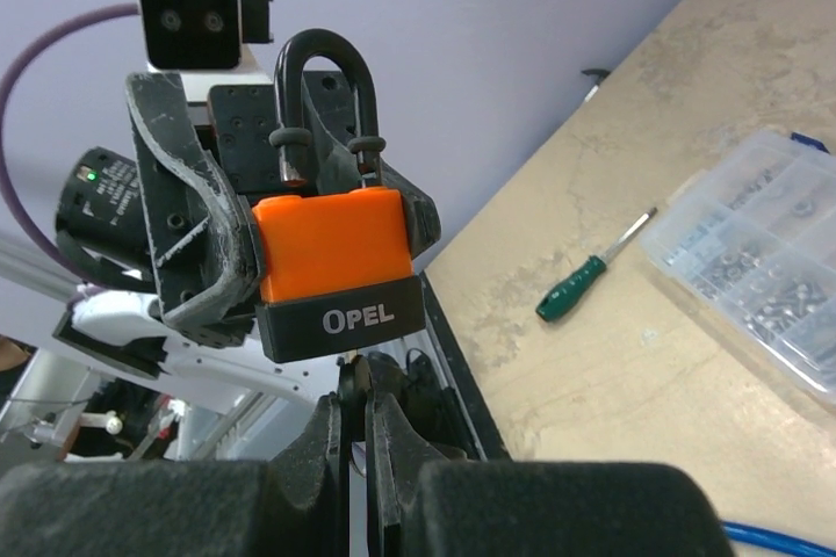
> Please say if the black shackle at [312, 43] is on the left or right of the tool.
Left!
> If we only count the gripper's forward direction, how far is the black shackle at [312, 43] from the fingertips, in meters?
0.047 m from the fingertips.
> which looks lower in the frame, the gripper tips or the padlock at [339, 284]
In the frame, the gripper tips appear lower than the padlock at [339, 284].
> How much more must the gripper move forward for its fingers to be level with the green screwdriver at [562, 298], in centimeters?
27.2 cm.
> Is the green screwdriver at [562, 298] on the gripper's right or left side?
right
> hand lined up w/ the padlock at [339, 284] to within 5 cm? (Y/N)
Y
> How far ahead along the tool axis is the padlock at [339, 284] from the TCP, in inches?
0.3 in or so.
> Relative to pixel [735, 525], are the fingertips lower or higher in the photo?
The fingertips are higher in the photo.
